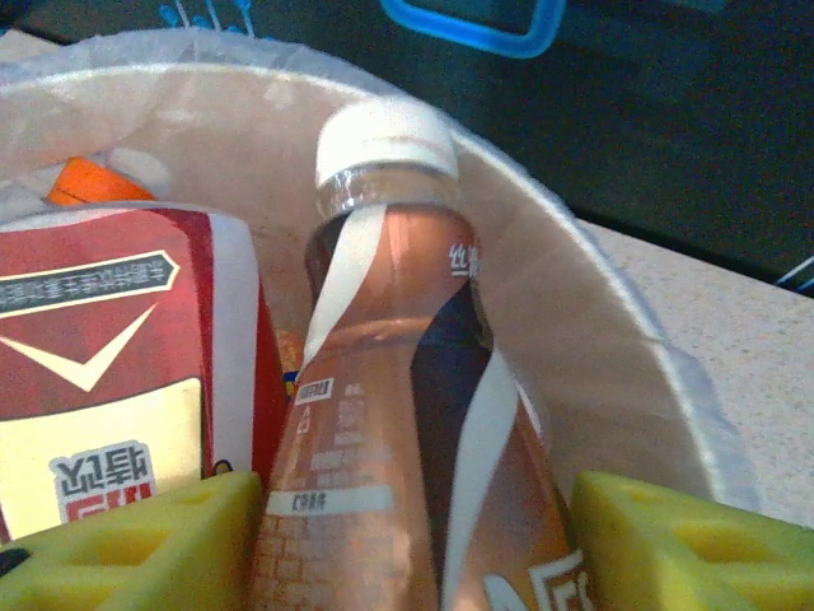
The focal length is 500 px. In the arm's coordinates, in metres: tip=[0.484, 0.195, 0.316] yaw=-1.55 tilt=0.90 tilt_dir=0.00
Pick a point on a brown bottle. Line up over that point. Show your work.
Brown bottle: at (413, 495)
Going straight down, the gripper lands at: (416, 495)
Offset right in the image: about -0.001 m
Offset up in the image: about -0.002 m
Image right, in the arm's axes = (cos(yaw), sin(yaw)) = (cos(-1.55), sin(-1.55)) = (0.021, -1.000)
Image up, in the arm's axes = (-sin(yaw), cos(yaw)) = (1.000, 0.021)
Move = offset right * image right + offset up * image up = -0.001 * (0.021, -1.000) + (-0.002) * (1.000, 0.021) = (-0.002, 0.001) m
New position = tip + move = (0.484, 0.195) + (-0.002, 0.001) = (0.482, 0.196) m
Distance to move = sqrt((-0.002)^2 + 0.001^2) = 0.002 m
Already lined up (within 0.02 m)? 0.002 < 0.02, so yes
